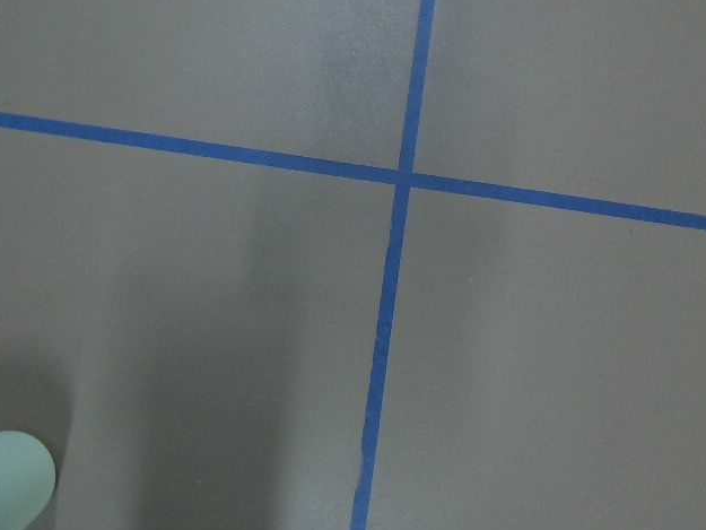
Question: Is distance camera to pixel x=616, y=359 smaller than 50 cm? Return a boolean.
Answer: True

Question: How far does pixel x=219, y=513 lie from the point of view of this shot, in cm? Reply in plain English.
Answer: It's 33.5 cm away.

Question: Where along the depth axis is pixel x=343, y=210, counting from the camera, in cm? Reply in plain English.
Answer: I'd say 35.7 cm.

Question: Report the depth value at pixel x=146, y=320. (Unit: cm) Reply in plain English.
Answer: I'd say 34.3 cm.

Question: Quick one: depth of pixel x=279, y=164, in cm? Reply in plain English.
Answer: The depth is 35.7 cm.

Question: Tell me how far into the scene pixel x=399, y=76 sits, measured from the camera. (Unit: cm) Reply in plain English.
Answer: Around 36.7 cm.

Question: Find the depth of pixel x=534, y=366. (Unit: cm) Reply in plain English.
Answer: It's roughly 35.4 cm from the lens.

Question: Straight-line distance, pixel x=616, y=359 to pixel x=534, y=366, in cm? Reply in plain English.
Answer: ~5.8 cm

